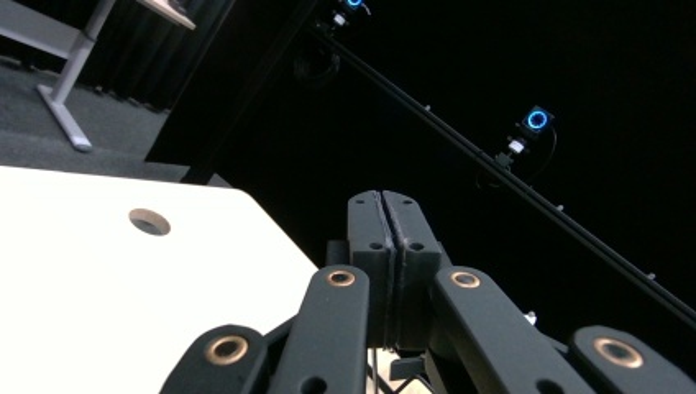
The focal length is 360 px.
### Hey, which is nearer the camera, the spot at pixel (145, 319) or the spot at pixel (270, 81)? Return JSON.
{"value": "spot at pixel (145, 319)"}

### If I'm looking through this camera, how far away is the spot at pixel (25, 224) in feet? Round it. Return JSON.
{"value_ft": 1}

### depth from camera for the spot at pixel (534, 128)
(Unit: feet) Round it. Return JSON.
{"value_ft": 4}

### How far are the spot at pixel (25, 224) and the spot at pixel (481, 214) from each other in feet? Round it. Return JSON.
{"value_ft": 4}

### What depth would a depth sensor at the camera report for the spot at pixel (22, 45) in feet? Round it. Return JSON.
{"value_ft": 6}

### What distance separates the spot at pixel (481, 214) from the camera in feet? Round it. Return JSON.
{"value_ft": 4}

